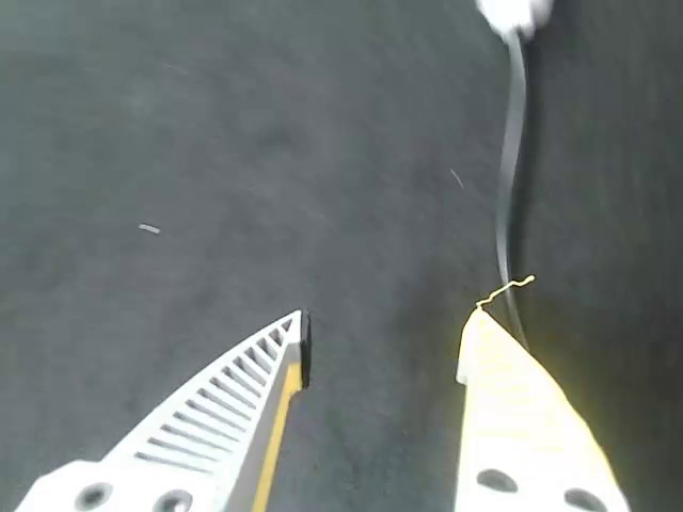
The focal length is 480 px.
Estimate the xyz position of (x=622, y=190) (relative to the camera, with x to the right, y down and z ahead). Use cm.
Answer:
(9.2, -1.9, 15.4)

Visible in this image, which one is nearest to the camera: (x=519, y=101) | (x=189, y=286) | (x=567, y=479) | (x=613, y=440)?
(x=567, y=479)

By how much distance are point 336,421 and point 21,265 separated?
152 millimetres

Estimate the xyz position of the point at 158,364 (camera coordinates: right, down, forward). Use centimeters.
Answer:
(-6.6, 4.4, 18.7)

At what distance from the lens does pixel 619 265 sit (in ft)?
0.497

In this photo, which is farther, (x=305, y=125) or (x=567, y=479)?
(x=305, y=125)

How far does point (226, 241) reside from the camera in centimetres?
18.8

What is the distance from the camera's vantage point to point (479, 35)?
17.3 centimetres

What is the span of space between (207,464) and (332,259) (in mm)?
103

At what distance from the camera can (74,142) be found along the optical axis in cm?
21.3

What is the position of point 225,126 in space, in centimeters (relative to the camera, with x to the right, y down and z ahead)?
(-4.2, -5.0, 19.5)

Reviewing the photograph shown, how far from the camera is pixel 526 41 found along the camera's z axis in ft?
0.552

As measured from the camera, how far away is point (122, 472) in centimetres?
7.5

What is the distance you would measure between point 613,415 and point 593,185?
0.071m

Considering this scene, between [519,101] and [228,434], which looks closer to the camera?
[228,434]

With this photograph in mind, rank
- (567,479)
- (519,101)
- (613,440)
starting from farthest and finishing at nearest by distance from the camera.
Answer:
1. (519,101)
2. (613,440)
3. (567,479)

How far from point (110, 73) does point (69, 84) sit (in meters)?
0.022

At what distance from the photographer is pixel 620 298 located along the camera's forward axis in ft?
0.493

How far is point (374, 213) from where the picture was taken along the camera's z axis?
6.85 inches

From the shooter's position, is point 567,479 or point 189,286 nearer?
point 567,479

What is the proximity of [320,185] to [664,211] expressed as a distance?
0.367ft

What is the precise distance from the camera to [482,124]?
168 mm

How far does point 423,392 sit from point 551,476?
0.088 meters
